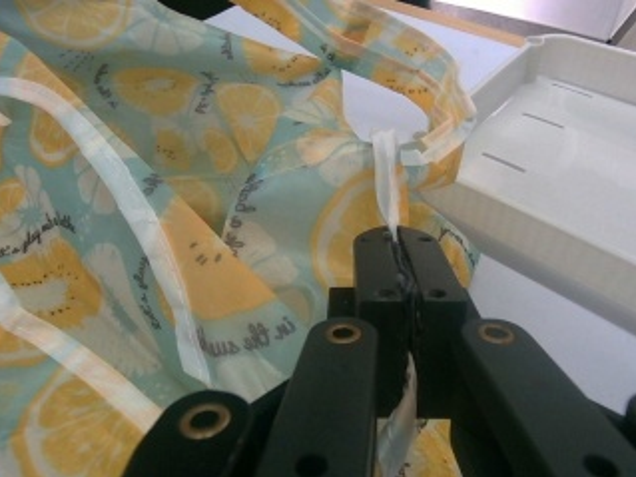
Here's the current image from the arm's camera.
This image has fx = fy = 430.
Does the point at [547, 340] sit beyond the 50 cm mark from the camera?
no

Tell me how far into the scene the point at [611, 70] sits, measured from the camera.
32.9 cm

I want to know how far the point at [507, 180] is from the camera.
29.8 cm

